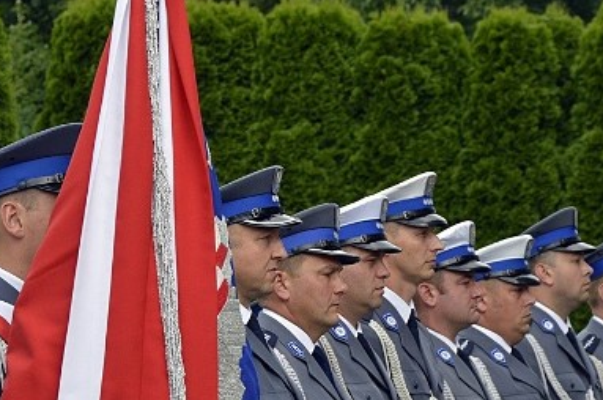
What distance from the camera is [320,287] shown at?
1128 centimetres

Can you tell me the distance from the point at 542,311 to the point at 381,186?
703 inches

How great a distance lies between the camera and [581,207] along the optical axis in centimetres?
3305

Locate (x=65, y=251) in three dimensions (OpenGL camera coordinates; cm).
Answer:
(-54, -12, -879)

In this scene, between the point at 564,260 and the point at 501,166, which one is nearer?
the point at 564,260

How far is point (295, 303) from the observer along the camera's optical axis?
37.3ft

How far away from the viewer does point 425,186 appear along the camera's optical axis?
1289 centimetres

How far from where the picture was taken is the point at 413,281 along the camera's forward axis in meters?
12.7

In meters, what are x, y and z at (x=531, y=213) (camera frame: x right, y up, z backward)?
(1.97, -0.12, -32.84)

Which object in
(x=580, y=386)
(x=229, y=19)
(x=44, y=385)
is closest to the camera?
(x=44, y=385)

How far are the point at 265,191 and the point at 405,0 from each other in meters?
39.0

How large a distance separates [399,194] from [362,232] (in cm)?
99

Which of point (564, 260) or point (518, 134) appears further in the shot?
point (518, 134)

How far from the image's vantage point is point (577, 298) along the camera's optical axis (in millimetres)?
14840

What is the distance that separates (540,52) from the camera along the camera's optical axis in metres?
33.0

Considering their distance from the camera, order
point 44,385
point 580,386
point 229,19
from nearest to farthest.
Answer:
point 44,385, point 580,386, point 229,19

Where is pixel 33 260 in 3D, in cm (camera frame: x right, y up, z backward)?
(-63, -14, -900)

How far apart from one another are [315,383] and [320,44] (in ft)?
69.5

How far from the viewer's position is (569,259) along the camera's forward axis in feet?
48.2

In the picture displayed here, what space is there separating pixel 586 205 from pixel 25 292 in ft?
79.9

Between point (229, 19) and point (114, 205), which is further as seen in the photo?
point (229, 19)

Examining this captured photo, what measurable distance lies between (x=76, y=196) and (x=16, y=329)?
36 centimetres

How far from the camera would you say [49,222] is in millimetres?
9172
